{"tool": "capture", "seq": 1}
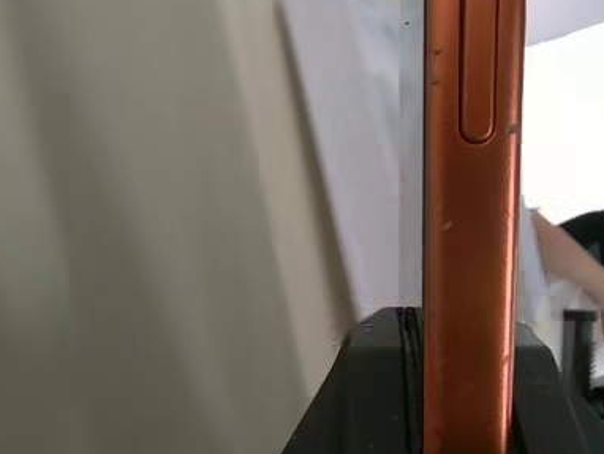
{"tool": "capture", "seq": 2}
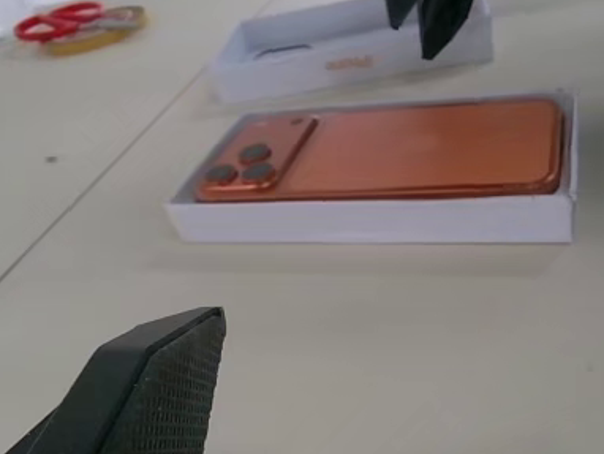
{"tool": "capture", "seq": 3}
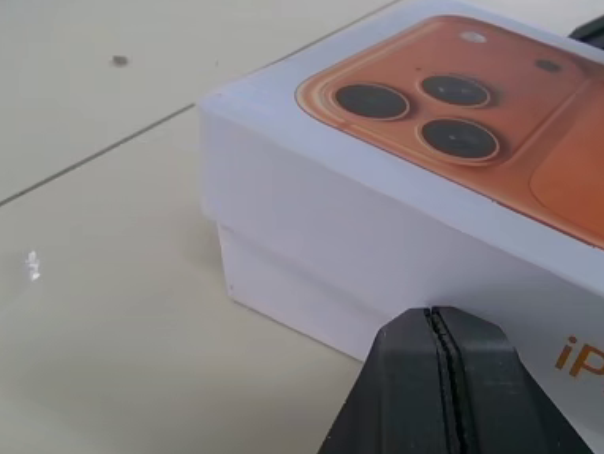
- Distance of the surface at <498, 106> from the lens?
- 12.4 cm
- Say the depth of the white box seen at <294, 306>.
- 13.0 cm
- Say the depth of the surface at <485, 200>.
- 9.6 cm
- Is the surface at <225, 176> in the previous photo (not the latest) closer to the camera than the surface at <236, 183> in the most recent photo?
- no
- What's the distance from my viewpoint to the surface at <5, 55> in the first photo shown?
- 11.0 cm
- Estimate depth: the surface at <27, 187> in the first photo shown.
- 10.7 cm
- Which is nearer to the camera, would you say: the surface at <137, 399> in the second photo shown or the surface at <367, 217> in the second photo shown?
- the surface at <137, 399> in the second photo shown
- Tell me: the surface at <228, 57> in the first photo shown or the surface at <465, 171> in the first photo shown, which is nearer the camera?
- the surface at <465, 171> in the first photo shown
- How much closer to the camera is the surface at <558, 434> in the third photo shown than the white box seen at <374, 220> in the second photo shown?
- 18.6 cm
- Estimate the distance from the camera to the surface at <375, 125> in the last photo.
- 11.2 cm
